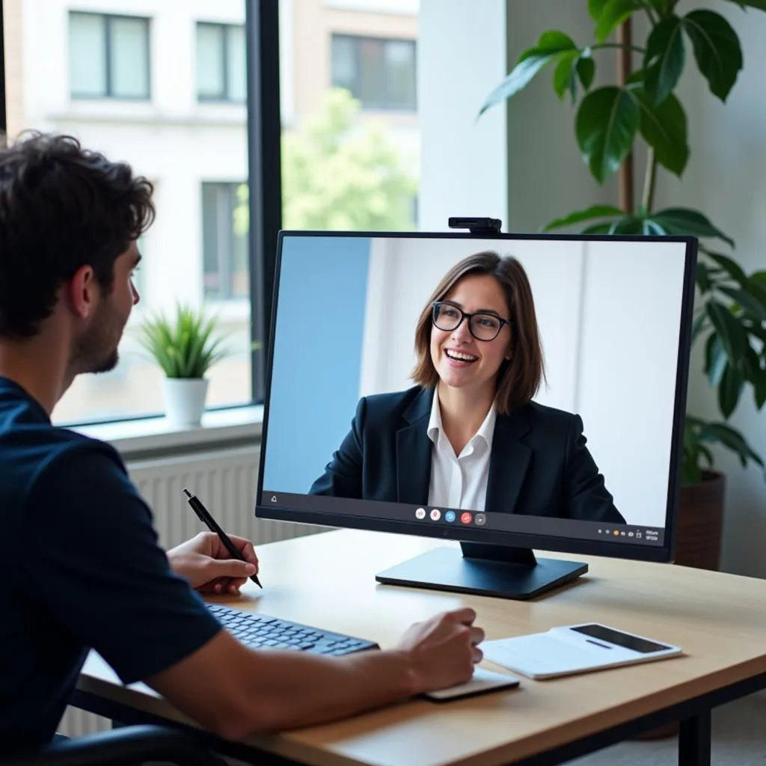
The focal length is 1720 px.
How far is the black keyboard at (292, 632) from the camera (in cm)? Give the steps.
Opposite edges: (209, 610), (379, 648)
Real span: about 19.6 cm
Span in pixels = sqrt((379 - 209)^2 + (648 - 610)^2) = 174 px
Depth = focal length * real span / span in pixels = 1720 * 19.6 / 174 = 193.7 cm
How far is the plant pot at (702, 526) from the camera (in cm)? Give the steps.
Opposite edges: (704, 469), (696, 568)
Real span: about 19.3 cm
Span in pixels = sqrt((704 - 696)^2 + (568 - 469)^2) = 99 px
Depth = focal length * real span / span in pixels = 1720 * 19.3 / 99 = 335.3 cm
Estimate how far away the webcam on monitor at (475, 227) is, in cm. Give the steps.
Opposite edges: (447, 224), (501, 226)
Real span: about 6.8 cm
Span in pixels = sqrt((501 - 447)^2 + (226 - 224)^2) = 54 px
Depth = focal length * real span / span in pixels = 1720 * 6.8 / 54 = 216.6 cm
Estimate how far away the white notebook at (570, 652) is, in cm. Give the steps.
Opposite edges: (482, 646), (681, 653)
Real span: about 22.2 cm
Span in pixels = sqrt((681 - 482)^2 + (653 - 646)^2) = 199 px
Depth = focal length * real span / span in pixels = 1720 * 22.2 / 199 = 191.9 cm
